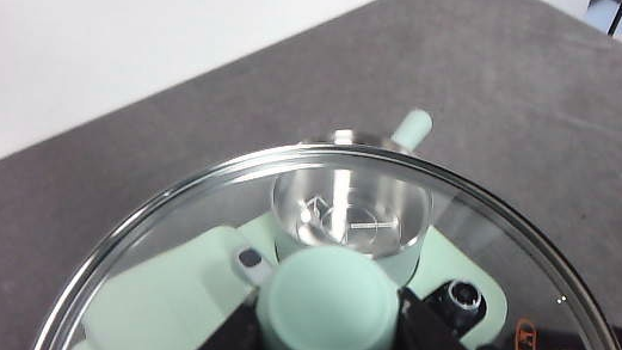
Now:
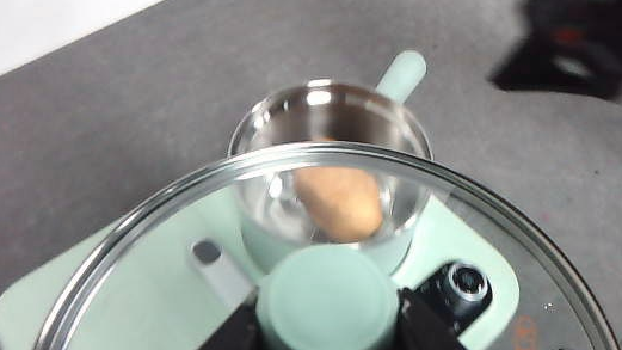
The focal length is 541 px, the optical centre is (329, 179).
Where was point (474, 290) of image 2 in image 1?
[470, 303]
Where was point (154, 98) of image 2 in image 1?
[203, 147]
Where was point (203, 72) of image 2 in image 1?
[244, 127]
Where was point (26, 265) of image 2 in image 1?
hidden
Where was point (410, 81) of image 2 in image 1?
[419, 132]
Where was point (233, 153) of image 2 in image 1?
[273, 181]
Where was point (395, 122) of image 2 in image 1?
hidden
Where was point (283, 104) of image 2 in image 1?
hidden
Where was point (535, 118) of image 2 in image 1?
[529, 171]
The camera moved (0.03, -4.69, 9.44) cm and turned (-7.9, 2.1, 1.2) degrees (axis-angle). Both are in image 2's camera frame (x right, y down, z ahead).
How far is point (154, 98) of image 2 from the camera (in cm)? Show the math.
Same point in image 1: (203, 147)
Lens distortion: small
Corrected for the turn = (203, 147) rotated by (7.9, -2.1, -1.2) degrees = (178, 73)
Shift in y = 73 - 98 = -25 px
Pixels from centre = 73 - 179 = -106 px
Depth = (focal length * move down - pixels from centre * move ahead) / shift = (541 * (-4.69) - (-106) * 9.44) / (-25) = (-2537.29 - (-1000.64)) / (-25) = -1536.65 / (-25) = 61.5 cm
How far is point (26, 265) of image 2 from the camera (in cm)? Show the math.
Same point in image 1: hidden, so can't triangulate
Estimated depth: about 50.2 cm
